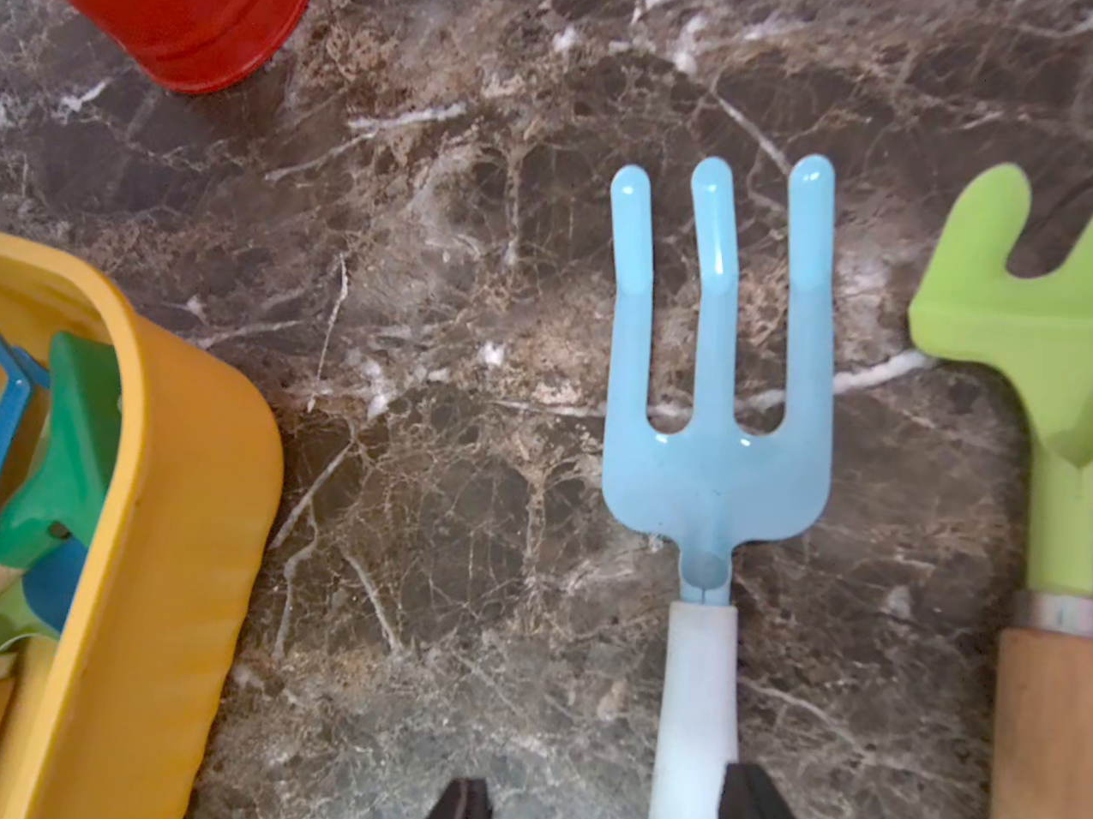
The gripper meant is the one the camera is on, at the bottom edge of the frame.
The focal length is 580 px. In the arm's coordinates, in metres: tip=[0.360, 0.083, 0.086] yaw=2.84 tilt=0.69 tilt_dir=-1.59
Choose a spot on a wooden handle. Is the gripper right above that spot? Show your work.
Wooden handle: pixel (1054, 791)
Where the gripper would land: (656, 740)
Gap right in the picture ~ 0.088 m
Gap up in the picture ~ -0.004 m
Picture right, in the arm's axes = (cos(yaw), sin(yaw)) = (cos(2.84), sin(2.84)) = (-0.955, 0.297)
Picture up, in the arm's axes = (-sin(yaw), cos(yaw)) = (-0.297, -0.955)
Move = gap right * picture right + gap up * picture up = 0.088 * (-0.955, 0.297) + (-0.004) * (-0.297, -0.955) = (-0.083, 0.030) m
Target = tip + move = (0.360, 0.083) + (-0.083, 0.030) = (0.277, 0.113) m
Distance to move = sqrt((-0.083)**2 + 0.030**2) = 0.088 m
Lined up (within 0.02 m)? 0.088 >= 0.02, so no
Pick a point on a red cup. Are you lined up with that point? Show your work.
Red cup: pixel (197, 23)
Where the gripper would land: (656, 740)
Gap right in the picture ~ -0.163 m
Gap up in the picture ~ 0.226 m
Picture right, in the arm's axes = (cos(yaw), sin(yaw)) = (cos(2.84), sin(2.84)) = (-0.955, 0.297)
Picture up, in the arm's axes = (-sin(yaw), cos(yaw)) = (-0.297, -0.955)
Move = gap right * picture right + gap up * picture up = -0.163 * (-0.955, 0.297) + 0.226 * (-0.297, -0.955) = (0.089, -0.264) m
Target = tip + move = (0.360, 0.083) + (0.089, -0.264) = (0.449, -0.181) m
Distance to move = sqrt(0.089**2 + (-0.264)**2) = 0.279 m
Lined up (within 0.02 m)? 0.279 >= 0.02, so no
